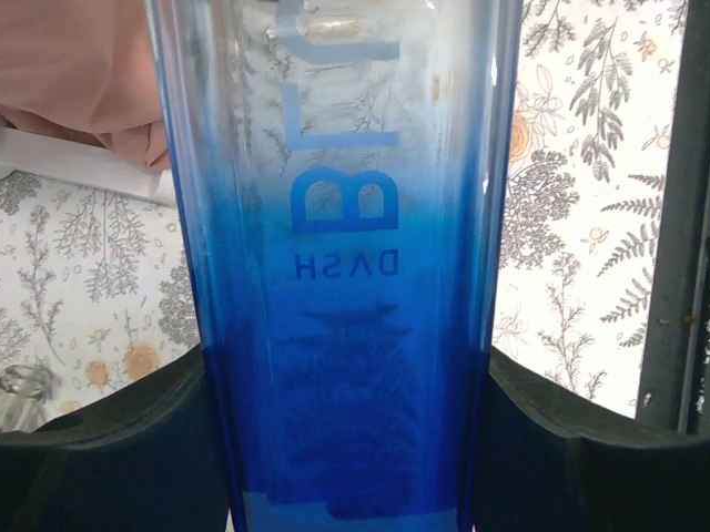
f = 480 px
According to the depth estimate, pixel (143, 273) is 36.8 cm from the camera.
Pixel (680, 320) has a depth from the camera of 30.0 cm.
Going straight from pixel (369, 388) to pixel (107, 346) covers 33.5 cm.
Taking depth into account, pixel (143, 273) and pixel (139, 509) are 32.8 cm apart.
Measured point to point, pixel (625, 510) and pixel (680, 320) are 30.3 cm apart.
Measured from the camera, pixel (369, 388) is 10.1 cm away.
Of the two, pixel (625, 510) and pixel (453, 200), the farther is pixel (453, 200).
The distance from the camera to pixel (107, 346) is 37.0 cm.
